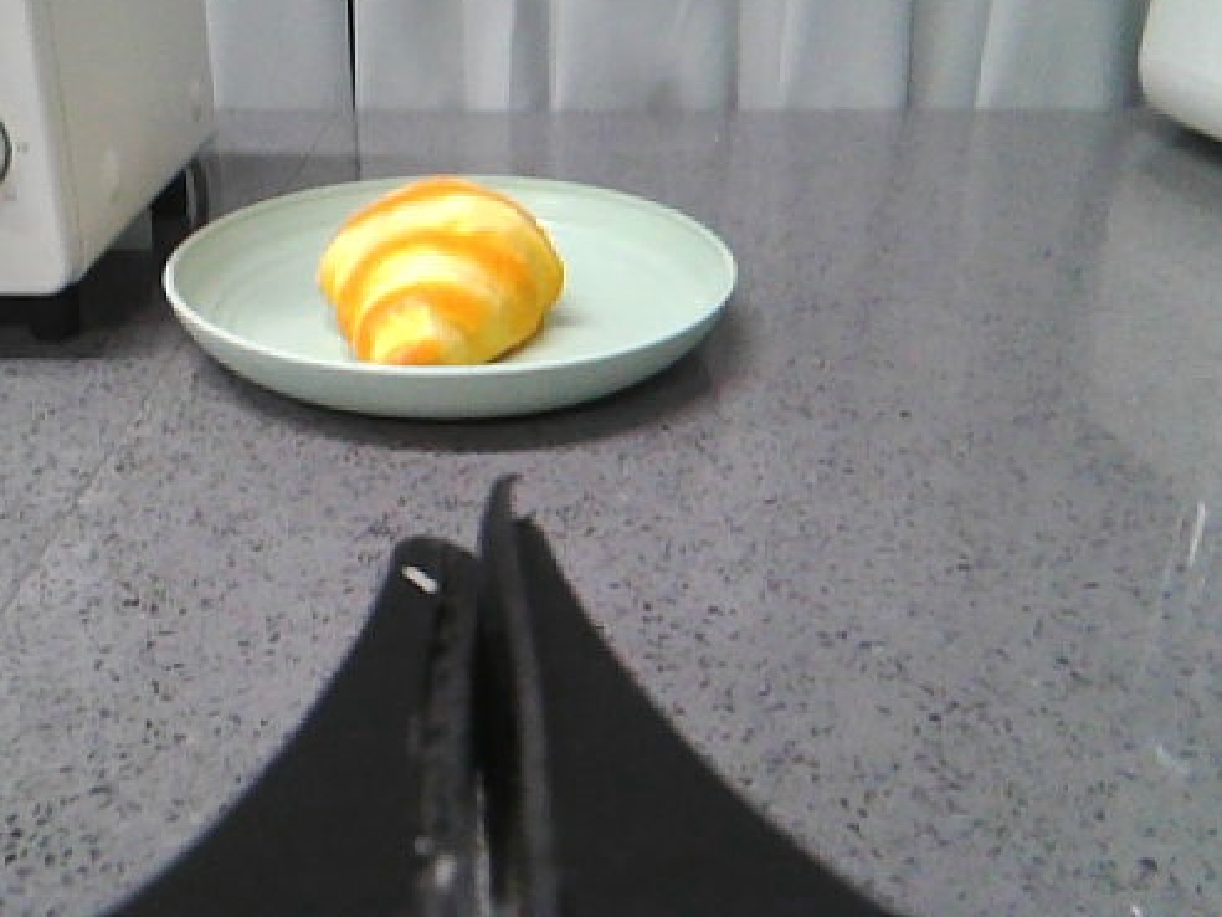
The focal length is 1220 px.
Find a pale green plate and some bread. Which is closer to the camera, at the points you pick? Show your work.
Pale green plate: at (651, 277), depth ~ 45.9 cm
Bread: at (443, 272), depth ~ 38.2 cm
Comparison: 38.2 < 45.9
Closer: bread
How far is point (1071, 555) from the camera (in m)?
0.302
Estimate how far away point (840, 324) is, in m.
0.439
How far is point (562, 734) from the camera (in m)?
0.079
